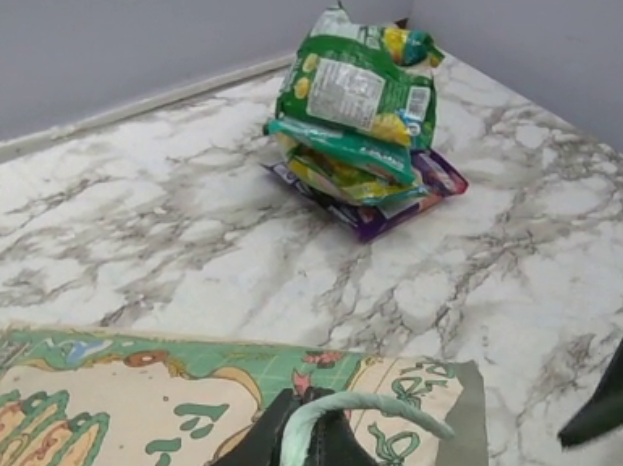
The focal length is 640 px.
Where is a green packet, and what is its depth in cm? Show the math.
Position in the image: (345, 81)
Edge pixels: (289, 70), (434, 107)
Span in the image = √((434 - 289)² + (107 - 70)²) = 150 px
Actual span ≈ 13.0 cm
Depth = focal length · actual span / span in the image = 640 · 13.0 / 150 = 55.5 cm
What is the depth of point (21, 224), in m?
0.560
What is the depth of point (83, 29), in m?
0.631
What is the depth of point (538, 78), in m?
0.849
